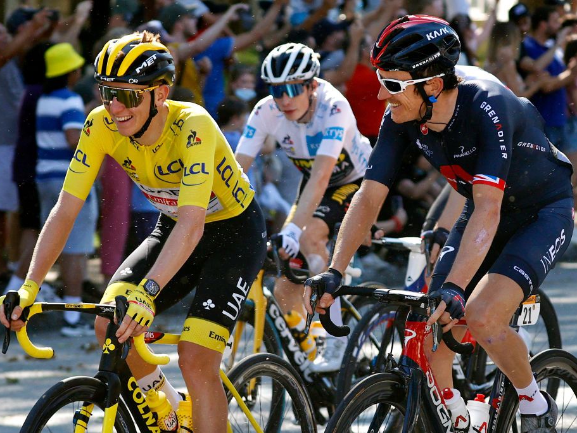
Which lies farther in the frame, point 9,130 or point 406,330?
point 9,130

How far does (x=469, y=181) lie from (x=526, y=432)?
1229 millimetres

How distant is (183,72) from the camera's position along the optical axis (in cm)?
1788

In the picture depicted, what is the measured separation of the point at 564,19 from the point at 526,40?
6.25ft

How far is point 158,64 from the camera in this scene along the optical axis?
26.7 feet

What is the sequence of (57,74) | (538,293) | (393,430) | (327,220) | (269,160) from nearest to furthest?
(393,430) < (538,293) < (327,220) < (57,74) < (269,160)

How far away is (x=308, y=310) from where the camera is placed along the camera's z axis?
802 centimetres

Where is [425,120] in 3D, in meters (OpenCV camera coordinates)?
(0.62, -0.44, 8.53)

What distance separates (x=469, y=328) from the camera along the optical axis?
839cm

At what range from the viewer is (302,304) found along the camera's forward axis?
11375 millimetres

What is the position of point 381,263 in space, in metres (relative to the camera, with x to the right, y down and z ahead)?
(1.01, 0.51, 20.29)

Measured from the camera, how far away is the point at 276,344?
35.9 feet

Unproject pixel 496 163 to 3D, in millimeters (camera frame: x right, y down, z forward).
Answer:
(907, -232, 8168)

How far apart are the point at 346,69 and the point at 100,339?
11269 millimetres

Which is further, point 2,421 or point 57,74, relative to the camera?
point 57,74

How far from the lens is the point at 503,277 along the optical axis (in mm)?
8558

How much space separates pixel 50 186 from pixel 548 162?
749 cm

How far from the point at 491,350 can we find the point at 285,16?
1294 cm

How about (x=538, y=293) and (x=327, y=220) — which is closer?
(x=538, y=293)

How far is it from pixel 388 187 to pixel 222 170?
0.83m

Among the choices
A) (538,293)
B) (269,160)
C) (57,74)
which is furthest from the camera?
(269,160)

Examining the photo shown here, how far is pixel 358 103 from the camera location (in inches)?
753

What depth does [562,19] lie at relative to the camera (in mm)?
24001
